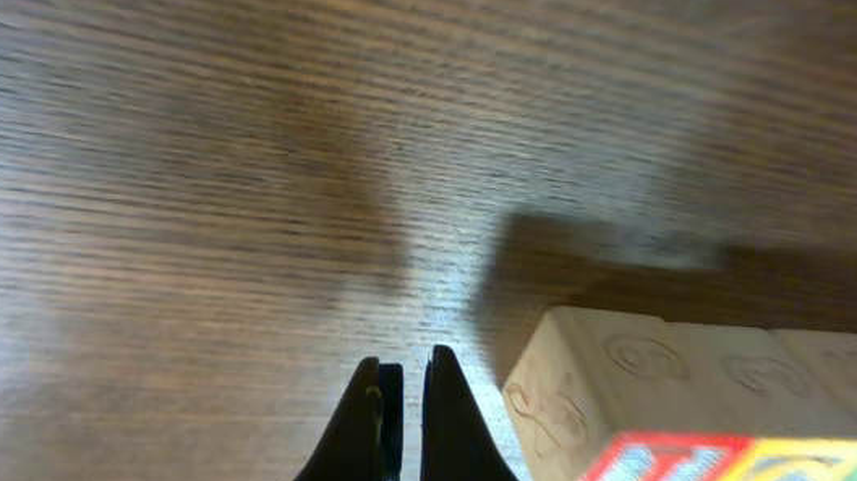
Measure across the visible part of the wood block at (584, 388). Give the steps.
Physical span ~ 3.7 cm
Edge pixels: (511, 416), (682, 351)
Span in pixels = sqrt((682 - 511)**2 + (416 - 351)**2) = 183 px
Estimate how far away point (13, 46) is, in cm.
7.1
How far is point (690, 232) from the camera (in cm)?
10.6
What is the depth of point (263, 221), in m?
0.091
